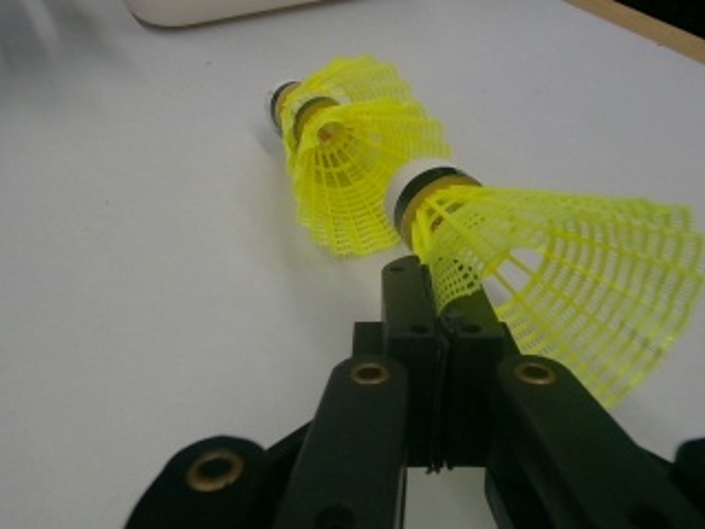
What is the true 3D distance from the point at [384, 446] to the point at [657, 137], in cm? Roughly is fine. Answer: 28 centimeters
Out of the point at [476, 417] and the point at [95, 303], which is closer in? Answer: the point at [476, 417]
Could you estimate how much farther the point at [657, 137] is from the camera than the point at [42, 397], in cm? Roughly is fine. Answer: 10 centimeters
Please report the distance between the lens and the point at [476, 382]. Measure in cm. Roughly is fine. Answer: 8 centimeters
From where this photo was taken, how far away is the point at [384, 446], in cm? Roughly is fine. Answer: 6 centimeters
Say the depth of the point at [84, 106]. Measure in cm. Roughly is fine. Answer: 27 centimeters
